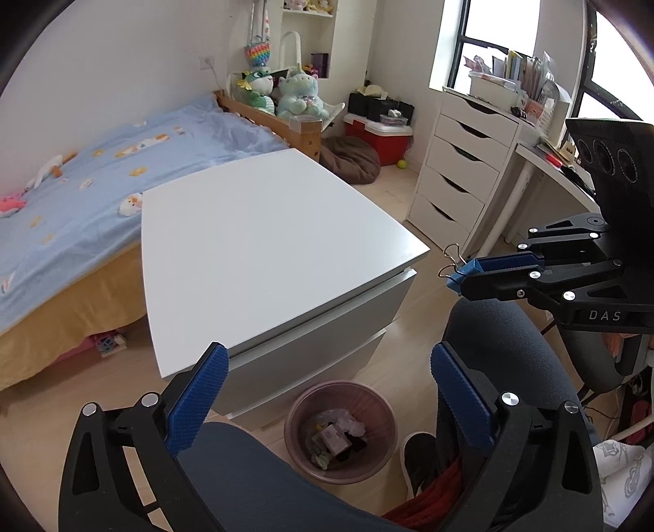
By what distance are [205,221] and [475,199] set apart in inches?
37.06

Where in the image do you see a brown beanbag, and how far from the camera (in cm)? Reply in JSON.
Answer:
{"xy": [351, 157], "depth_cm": 142.9}

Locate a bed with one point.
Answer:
(102, 172)

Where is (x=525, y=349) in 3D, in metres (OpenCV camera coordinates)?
(0.221, 0.081, 0.213)

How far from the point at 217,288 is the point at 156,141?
105.5 centimetres

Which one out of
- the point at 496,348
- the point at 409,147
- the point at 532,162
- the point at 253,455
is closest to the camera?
the point at 253,455

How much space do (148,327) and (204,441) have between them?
28.50 inches

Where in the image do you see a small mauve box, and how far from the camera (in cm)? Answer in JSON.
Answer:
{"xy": [333, 440], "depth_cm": 48.6}

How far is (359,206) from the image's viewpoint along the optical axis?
37.3 cm

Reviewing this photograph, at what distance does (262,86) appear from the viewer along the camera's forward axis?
3.157 feet

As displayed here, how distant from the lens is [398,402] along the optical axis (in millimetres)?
639

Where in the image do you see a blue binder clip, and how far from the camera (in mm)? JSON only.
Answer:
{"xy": [453, 280], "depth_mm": 149}

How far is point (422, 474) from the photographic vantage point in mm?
392

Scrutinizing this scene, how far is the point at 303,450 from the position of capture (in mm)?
497

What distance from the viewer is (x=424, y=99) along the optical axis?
1.296 m

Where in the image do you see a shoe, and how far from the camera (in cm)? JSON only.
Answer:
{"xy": [417, 454], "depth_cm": 45.3}

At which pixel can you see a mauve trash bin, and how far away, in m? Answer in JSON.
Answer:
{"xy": [370, 405], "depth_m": 0.480}

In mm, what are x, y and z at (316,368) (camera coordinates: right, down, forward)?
(-22, 153, 407)

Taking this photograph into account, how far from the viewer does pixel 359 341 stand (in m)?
0.430

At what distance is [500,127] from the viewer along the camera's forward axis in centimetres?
60.8

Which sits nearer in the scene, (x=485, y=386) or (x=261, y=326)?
(x=485, y=386)

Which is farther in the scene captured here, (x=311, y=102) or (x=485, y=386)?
(x=311, y=102)

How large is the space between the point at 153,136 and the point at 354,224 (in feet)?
3.949
